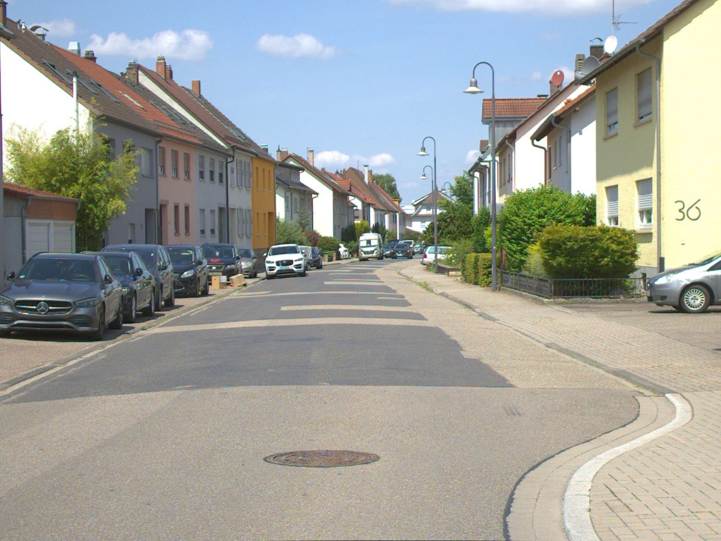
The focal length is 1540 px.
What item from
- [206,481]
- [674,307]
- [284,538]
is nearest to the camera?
[284,538]

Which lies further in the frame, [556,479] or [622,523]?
[556,479]

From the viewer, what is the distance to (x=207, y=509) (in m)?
9.09

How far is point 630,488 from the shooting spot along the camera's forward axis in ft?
31.5

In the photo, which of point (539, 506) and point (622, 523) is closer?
point (622, 523)

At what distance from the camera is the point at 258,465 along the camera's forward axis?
11.0 meters

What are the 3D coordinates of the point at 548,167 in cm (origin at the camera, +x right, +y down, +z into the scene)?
(875, -476, 7176)

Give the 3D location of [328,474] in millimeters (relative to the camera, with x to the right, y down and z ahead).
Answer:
(-214, 1372, 10488)

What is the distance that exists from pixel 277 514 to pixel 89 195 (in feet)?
159

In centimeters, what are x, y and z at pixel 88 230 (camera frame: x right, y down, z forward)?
(-978, -145, 5571)

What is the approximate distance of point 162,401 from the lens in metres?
15.4

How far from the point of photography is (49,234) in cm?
5089

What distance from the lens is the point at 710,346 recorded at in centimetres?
2255

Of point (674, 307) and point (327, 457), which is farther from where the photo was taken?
point (674, 307)

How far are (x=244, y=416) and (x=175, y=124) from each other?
59.1 metres

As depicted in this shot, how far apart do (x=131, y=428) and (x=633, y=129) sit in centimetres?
3218

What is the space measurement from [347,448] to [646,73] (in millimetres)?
31444

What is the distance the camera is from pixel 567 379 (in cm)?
1771

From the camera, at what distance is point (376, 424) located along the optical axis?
13.2 metres

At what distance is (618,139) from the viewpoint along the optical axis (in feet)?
152

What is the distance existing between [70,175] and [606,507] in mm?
49831

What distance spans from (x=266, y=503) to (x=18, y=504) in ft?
5.01

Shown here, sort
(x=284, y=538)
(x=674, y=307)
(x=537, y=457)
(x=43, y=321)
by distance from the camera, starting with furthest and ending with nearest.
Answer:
(x=674, y=307)
(x=43, y=321)
(x=537, y=457)
(x=284, y=538)
